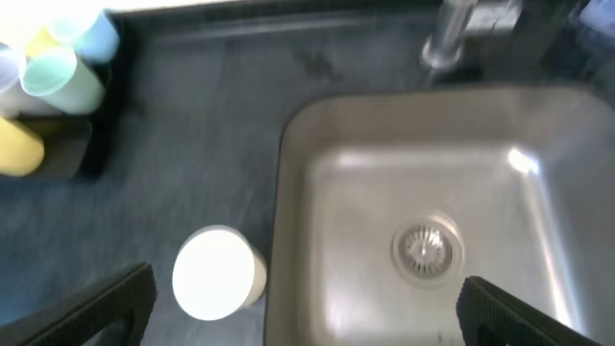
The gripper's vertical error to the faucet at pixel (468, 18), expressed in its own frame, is 0.065 metres up.
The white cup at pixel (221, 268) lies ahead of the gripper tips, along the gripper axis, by 0.140 metres.
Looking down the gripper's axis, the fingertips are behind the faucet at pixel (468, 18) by 0.339 metres.
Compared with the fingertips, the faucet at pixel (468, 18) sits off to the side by 0.181 metres right.
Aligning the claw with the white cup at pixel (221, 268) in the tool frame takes 0.079 metres left and 0.132 metres down.
